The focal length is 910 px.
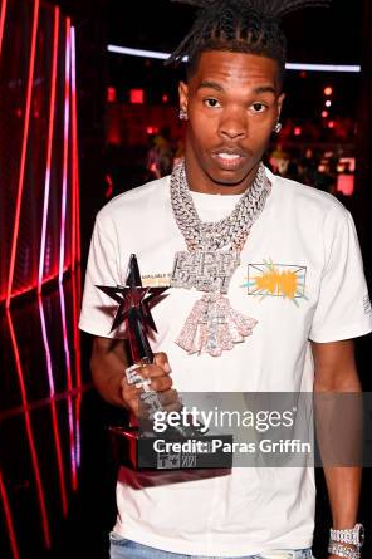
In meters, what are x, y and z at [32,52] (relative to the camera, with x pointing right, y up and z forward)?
(-1.92, 2.84, 11.43)

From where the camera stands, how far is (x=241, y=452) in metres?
1.77

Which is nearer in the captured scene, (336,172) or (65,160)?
(65,160)

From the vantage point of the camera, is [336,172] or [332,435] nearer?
[332,435]

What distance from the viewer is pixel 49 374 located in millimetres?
6646

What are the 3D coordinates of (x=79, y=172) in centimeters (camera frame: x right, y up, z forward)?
(-172, 173, 1482)

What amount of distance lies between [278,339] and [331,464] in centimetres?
29

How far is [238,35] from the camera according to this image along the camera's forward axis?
1779 millimetres

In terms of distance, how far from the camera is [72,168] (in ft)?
48.5

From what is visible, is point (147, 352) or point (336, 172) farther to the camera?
point (336, 172)

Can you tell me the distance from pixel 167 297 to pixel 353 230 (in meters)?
0.39

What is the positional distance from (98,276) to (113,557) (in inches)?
23.0

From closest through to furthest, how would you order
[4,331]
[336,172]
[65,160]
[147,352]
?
[147,352] < [4,331] < [65,160] < [336,172]

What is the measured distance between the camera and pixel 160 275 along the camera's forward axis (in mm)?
1822

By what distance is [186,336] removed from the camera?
1768 mm

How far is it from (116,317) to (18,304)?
929 cm

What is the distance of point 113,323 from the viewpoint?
176cm

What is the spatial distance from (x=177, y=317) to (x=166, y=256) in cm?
13

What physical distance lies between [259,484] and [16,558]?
2.08 meters

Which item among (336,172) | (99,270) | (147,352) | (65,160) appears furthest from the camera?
(336,172)

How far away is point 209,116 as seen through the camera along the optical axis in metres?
1.78

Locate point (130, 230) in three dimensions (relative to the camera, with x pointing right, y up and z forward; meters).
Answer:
(-0.12, 0.10, 1.87)

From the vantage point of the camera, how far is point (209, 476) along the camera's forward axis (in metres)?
1.76
